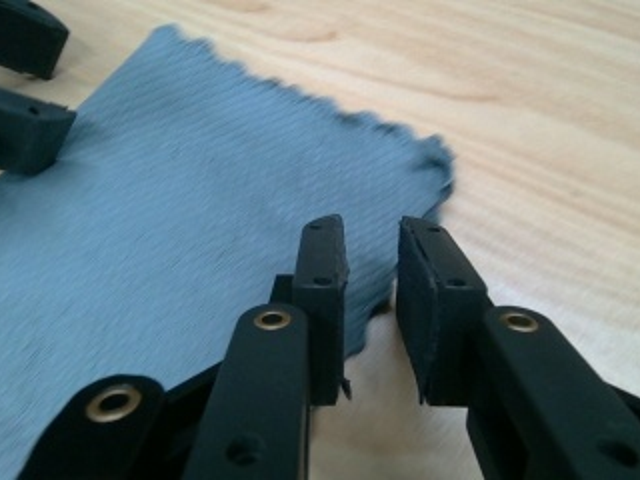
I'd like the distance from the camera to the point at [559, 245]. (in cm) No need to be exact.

12 cm

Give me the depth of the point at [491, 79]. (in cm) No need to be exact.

15 cm

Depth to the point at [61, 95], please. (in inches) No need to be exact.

6 in

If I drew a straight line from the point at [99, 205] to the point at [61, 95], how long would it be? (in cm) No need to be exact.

6 cm

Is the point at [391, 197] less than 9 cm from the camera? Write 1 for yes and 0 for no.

0

